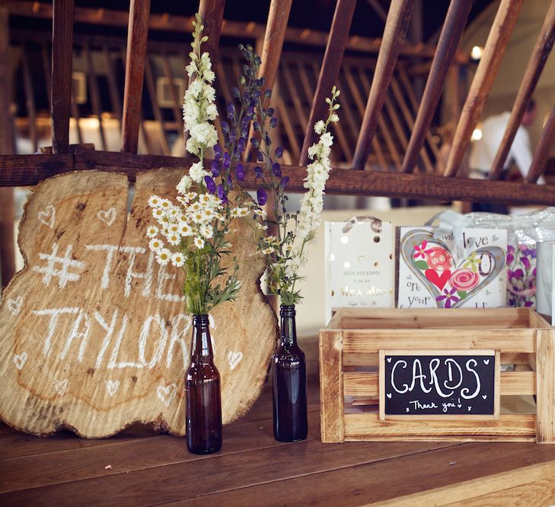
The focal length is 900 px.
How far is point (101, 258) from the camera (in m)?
1.61
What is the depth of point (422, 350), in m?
1.49
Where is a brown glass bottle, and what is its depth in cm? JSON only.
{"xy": [203, 393], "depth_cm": 146.8}
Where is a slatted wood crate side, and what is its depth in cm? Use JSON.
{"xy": [437, 336], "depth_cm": 149.0}
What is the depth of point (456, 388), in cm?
149.4
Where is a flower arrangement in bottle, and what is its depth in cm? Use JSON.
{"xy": [204, 229], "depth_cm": 142.9}
